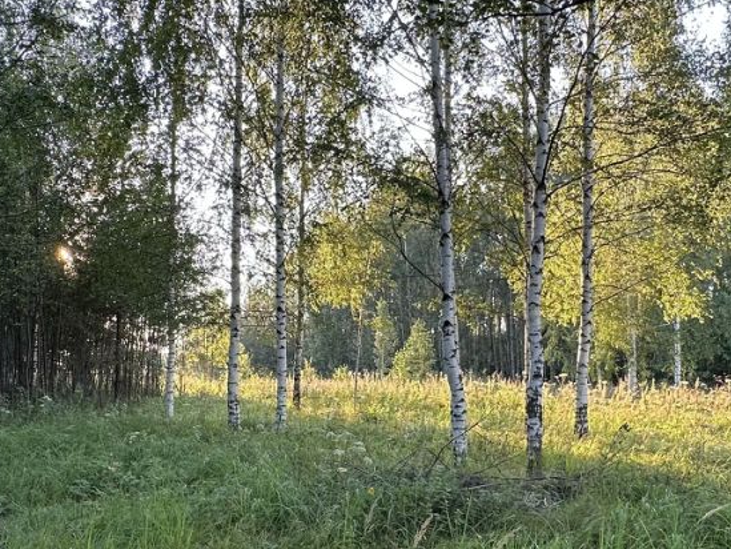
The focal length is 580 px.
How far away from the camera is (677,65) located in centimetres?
827

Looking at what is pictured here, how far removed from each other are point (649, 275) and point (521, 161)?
19.6ft

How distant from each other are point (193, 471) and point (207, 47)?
6419 millimetres

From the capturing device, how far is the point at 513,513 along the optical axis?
439 cm

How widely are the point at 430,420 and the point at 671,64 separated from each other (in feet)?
21.7

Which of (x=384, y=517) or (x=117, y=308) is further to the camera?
(x=117, y=308)

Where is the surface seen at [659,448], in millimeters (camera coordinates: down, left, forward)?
(2350, -3889, 7661)

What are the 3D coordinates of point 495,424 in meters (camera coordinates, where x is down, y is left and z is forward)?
(2.60, -2.19, 9.77)

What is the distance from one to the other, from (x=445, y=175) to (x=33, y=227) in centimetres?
817

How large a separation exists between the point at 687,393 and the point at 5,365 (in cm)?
1487

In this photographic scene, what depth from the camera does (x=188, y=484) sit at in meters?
5.77

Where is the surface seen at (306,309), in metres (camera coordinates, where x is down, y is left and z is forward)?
(1.02, 1.58, 15.30)

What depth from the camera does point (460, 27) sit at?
11.2ft

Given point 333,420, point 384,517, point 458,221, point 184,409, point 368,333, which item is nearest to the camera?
point 384,517

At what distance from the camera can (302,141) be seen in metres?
7.40

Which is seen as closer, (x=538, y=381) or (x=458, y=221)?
(x=538, y=381)

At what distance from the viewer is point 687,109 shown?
25.9 ft

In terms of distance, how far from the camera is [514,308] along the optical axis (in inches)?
1145

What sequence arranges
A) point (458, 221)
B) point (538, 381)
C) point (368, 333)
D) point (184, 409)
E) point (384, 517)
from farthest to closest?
point (368, 333), point (184, 409), point (458, 221), point (538, 381), point (384, 517)

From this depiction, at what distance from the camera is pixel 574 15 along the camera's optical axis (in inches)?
295

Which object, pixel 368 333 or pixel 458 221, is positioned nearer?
pixel 458 221

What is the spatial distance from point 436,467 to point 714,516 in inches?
105

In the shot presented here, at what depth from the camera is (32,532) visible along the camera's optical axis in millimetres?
4291
